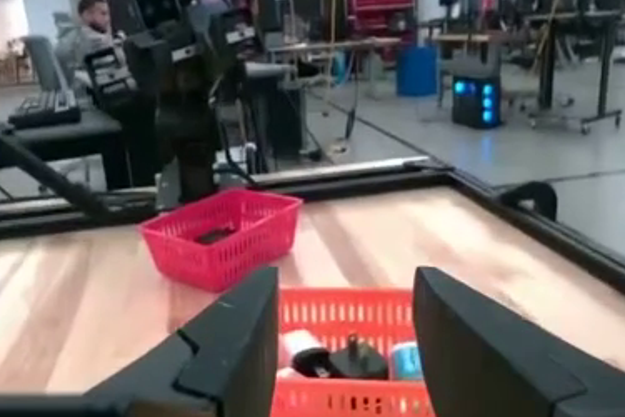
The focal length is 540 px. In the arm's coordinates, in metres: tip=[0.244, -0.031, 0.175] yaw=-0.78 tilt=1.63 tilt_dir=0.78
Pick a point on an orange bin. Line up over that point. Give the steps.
Orange bin: pixel (345, 412)
Going straight down, the gripper lands: below the image
Error right in the image ≈ 0.007 m
Error up in the image ≈ 0.166 m
Image right, in the arm's axes = (cos(yaw), sin(yaw)) = (cos(-0.78), sin(-0.78)) = (0.711, -0.703)
Image up, in the arm's axes = (-sin(yaw), cos(yaw)) = (0.703, 0.711)
Move = error right · image right + error up · image up = 0.007 · (0.711, -0.703) + 0.166 · (0.703, 0.711) = (0.122, 0.113) m
New position = tip + move = (0.244, -0.031) + (0.122, 0.113) = (0.366, 0.082) m
Distance to move = √(0.122² + 0.113²) = 0.166 m
Lined up already (within 0.02 m)? 0.166 ≥ 0.02, so no
